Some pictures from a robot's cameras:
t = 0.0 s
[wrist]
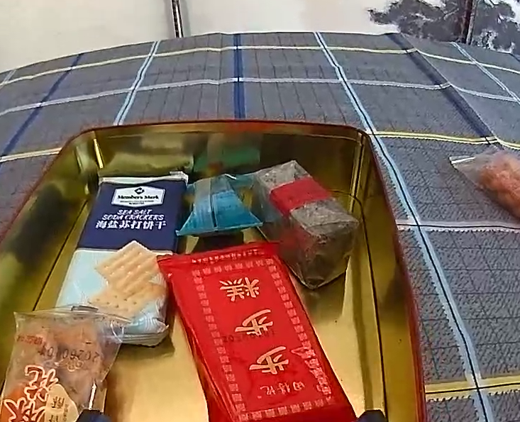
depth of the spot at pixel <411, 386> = 126 mm
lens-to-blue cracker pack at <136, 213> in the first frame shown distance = 236 mm
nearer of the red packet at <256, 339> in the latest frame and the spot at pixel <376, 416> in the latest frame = the spot at pixel <376, 416> in the latest frame
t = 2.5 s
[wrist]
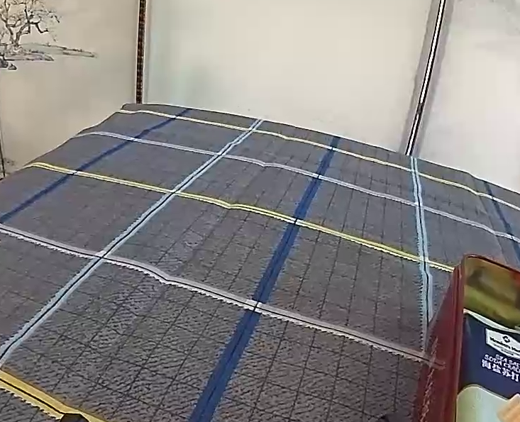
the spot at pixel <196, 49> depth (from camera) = 734 mm
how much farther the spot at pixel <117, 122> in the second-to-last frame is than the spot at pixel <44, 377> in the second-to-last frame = 216 mm
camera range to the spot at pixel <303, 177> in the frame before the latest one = 227 mm
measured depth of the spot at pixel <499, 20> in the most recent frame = 572 mm
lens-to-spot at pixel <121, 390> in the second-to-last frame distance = 173 mm
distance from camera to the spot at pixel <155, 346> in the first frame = 190 mm
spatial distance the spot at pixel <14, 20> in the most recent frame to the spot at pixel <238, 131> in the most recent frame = 708 mm
